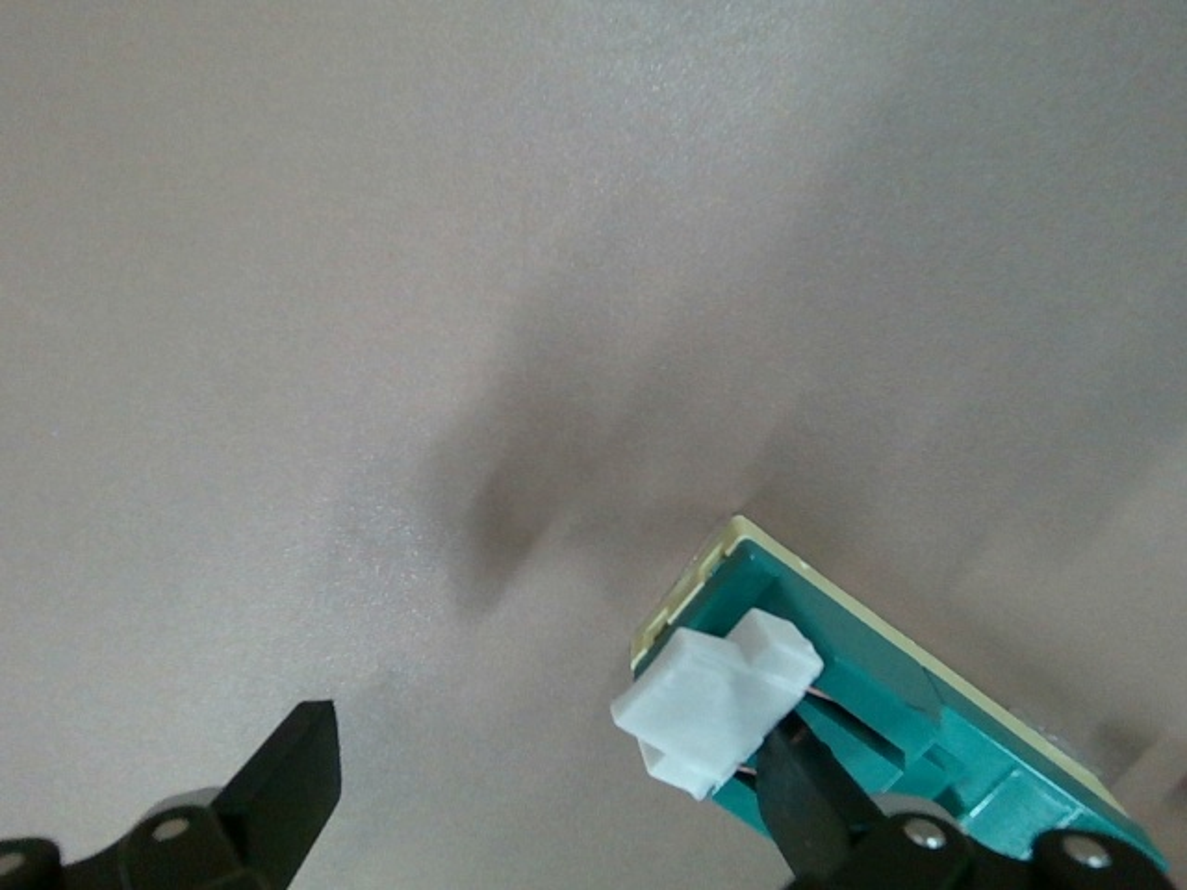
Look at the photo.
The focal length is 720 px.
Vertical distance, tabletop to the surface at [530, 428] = 0.0 inches
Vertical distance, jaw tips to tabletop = 1.1 inches
